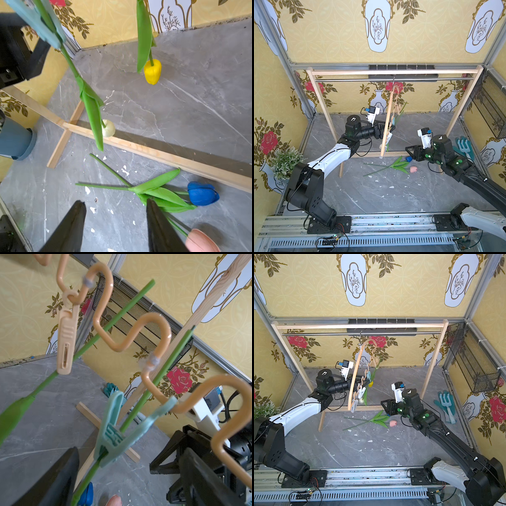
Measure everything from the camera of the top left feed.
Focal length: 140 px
Input: If I'm looking through this camera, how far away is the blue tulip at (x=202, y=194)?
Output: Approx. 23.6 centimeters
Input: The blue tulip at (x=202, y=194) is how far from the point at (x=94, y=81)?
Output: Approx. 48.6 centimeters
Input: Which sits further from the lens, the point at (x=223, y=144) or the point at (x=69, y=176)?
Output: The point at (x=69, y=176)
Input: Depth reading at the point at (x=232, y=55)?
Output: Approx. 36.3 centimeters
Input: depth from camera for the point at (x=221, y=107)
Output: Approx. 32.1 centimeters
Input: The point at (x=94, y=81) — depth?
Output: Approx. 55.8 centimeters
Input: Nearer to camera: the point at (x=99, y=171), or the point at (x=59, y=230)?
Output: The point at (x=59, y=230)
Input: Taking depth into account, what's the distance between the point at (x=99, y=171) and the point at (x=221, y=107)?
Output: Approx. 31.0 centimeters
